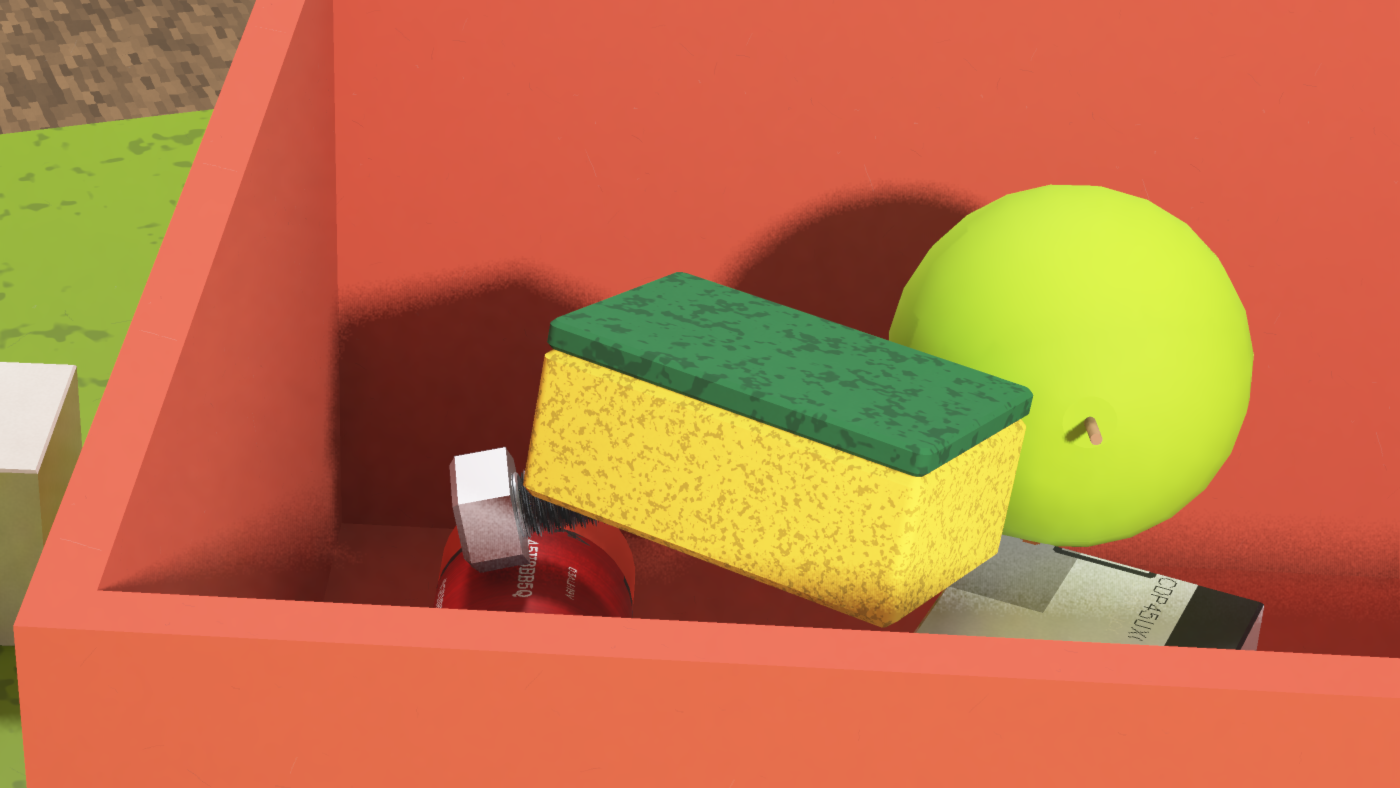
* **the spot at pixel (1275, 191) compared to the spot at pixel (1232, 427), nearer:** the spot at pixel (1232, 427)
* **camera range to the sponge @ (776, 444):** 58.6cm
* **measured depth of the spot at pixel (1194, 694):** 45.7cm
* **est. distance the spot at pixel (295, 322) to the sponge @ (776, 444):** 14.3cm
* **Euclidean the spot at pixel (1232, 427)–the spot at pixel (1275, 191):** 11.6cm
